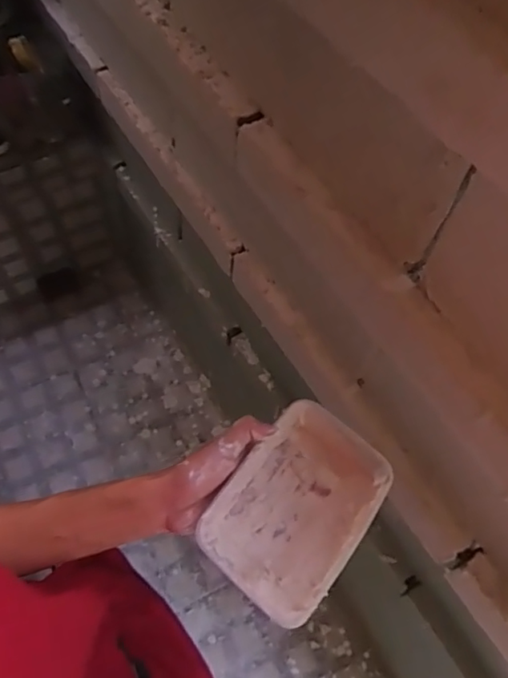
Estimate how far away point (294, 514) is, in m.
0.463
